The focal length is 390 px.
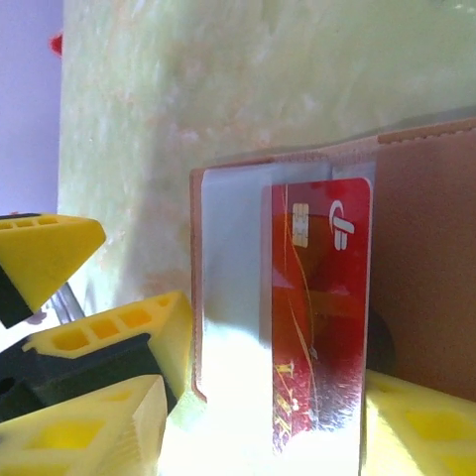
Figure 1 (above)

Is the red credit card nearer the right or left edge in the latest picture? Right.
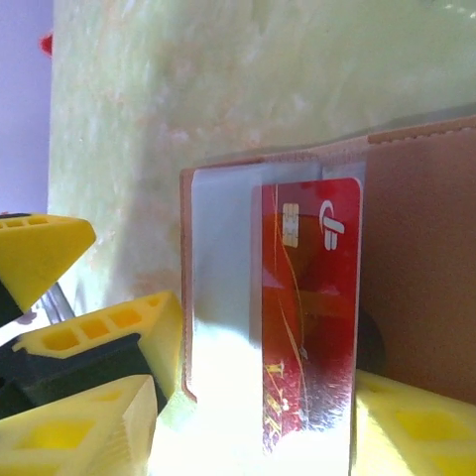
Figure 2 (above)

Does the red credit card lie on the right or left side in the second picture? Right.
